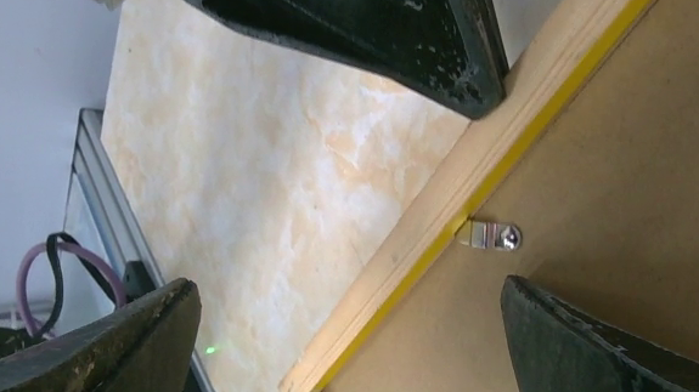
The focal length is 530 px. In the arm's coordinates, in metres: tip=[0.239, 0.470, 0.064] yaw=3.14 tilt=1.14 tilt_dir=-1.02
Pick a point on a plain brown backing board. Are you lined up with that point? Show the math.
Plain brown backing board: at (688, 197)
Where the gripper would land if it went straight down: (436, 279)
Error right in the image ≈ 0.076 m
Error up in the image ≈ 0.024 m
Image right, in the arm's axes = (cos(yaw), sin(yaw)) = (cos(3.14), sin(3.14)) = (-1.000, 0.002)
Image up, in the arm's axes = (-sin(yaw), cos(yaw)) = (-0.002, -1.000)
Move = error right × image right + error up × image up = 0.076 × (-1.000, 0.002) + 0.024 × (-0.002, -1.000) = (-0.076, -0.024) m
Goal = tip + move = (0.239, 0.470) + (-0.076, -0.024) = (0.163, 0.446) m
Distance to move = √((-0.076)² + (-0.024)²) = 0.080 m
Lined up (within 0.02 m)? 0.080 ≥ 0.02, so no
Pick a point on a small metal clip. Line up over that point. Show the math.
Small metal clip: at (484, 236)
Where the gripper would land if it went straight down: (436, 279)
Error right in the image ≈ 0.020 m
Error up in the image ≈ 0.015 m
Image right, in the arm's axes = (cos(yaw), sin(yaw)) = (cos(3.14), sin(3.14)) = (-1.000, 0.002)
Image up, in the arm's axes = (-sin(yaw), cos(yaw)) = (-0.002, -1.000)
Move = error right × image right + error up × image up = 0.020 × (-1.000, 0.002) + 0.015 × (-0.002, -1.000) = (-0.020, -0.015) m
Goal = tip + move = (0.239, 0.470) + (-0.020, -0.015) = (0.219, 0.455) m
Distance to move = √((-0.020)² + (-0.015)²) = 0.025 m
Lined up already (within 0.02 m)? 0.025 ≥ 0.02, so no
